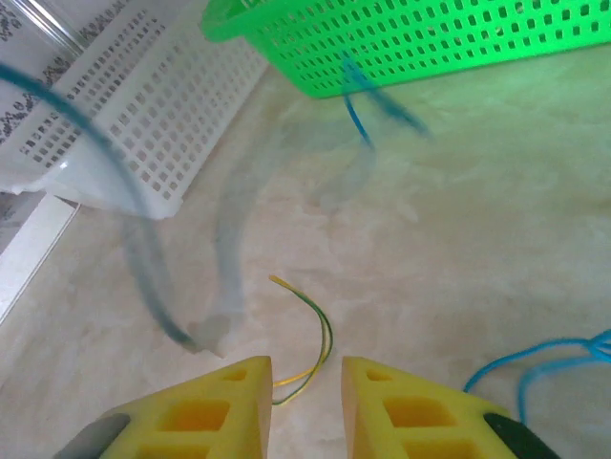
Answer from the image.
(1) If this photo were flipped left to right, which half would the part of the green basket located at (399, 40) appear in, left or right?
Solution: Left.
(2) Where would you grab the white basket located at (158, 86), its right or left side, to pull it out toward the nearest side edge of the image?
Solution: Left.
